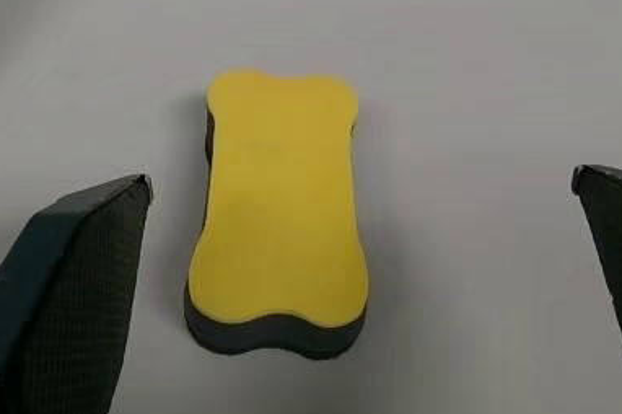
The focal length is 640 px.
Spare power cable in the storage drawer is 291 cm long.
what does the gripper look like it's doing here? lining up to grasp something
For a 0.69 inches opening, is the eraser at (x=275, y=212) narrow enough? True or false? False
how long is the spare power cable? The spare power cable is 291 cm long.
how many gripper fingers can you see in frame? Two gripper fingers are visible.
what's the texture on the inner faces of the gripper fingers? fine ribbed or grid texture
